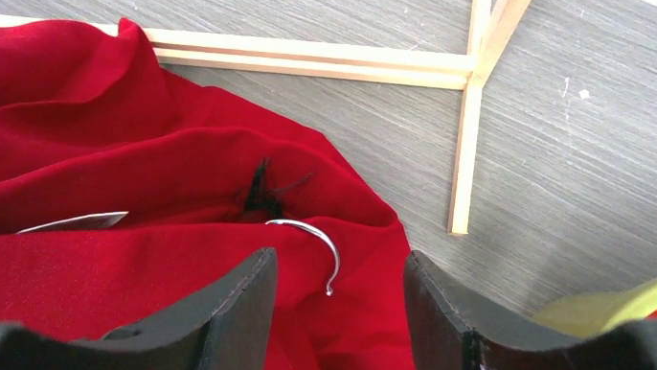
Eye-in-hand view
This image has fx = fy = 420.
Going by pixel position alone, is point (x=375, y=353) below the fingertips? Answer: yes
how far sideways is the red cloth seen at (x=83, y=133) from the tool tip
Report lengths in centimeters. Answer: 20.3 centimeters left
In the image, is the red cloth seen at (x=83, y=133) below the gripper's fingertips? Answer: no
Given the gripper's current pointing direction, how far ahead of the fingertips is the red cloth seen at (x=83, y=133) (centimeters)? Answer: 17.2 centimeters
